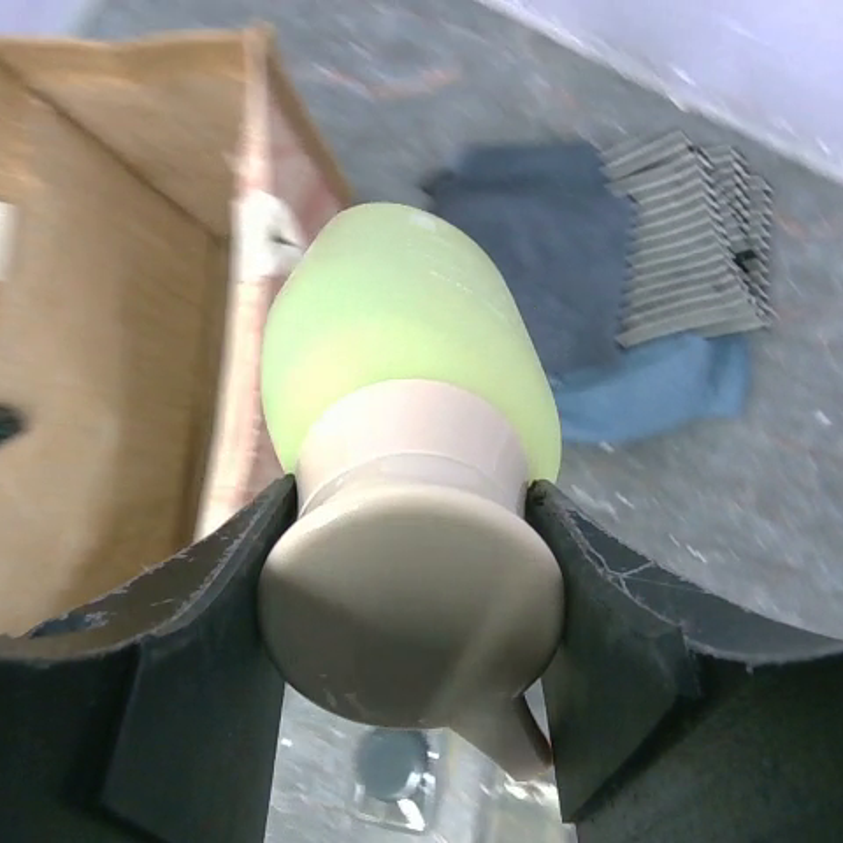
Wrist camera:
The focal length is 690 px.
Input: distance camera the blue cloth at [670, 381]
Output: 46.0 centimeters
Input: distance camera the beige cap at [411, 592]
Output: 10.4 centimeters
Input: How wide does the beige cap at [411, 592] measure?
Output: 4.2 centimeters
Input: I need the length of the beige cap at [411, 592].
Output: 6.5 centimeters
